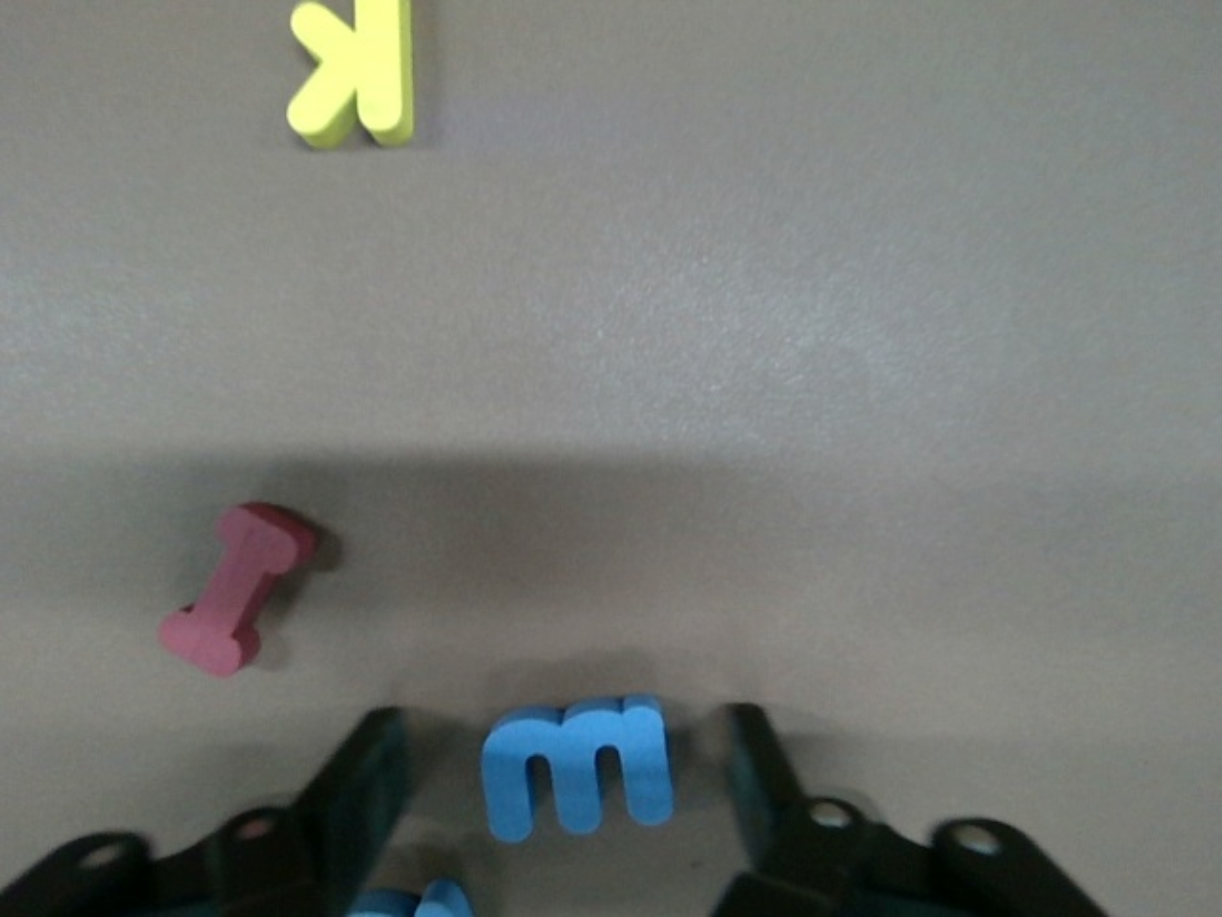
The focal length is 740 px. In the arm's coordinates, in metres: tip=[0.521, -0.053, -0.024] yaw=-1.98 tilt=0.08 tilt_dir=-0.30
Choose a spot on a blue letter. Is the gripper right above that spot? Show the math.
Blue letter: at (566, 736)
Going straight down, the gripper lands at: (567, 730)
Offset right in the picture ~ 0.002 m
Offset up in the picture ~ 0.008 m
Picture right, in the arm's axes = (cos(yaw), sin(yaw)) = (cos(-1.98), sin(-1.98)) = (-0.398, -0.917)
Picture up, in the arm's axes = (-sin(yaw), cos(yaw)) = (0.917, -0.398)
Move = offset right * picture right + offset up * picture up = 0.002 * (-0.398, -0.917) + 0.008 * (0.917, -0.398) = (0.007, -0.005) m
New position = tip + move = (0.521, -0.053) + (0.007, -0.005) = (0.528, -0.058) m
Distance to move = sqrt(0.007**2 + (-0.005)**2) = 0.009 m
Lined up (within 0.02 m)? 0.009 < 0.02, so yes
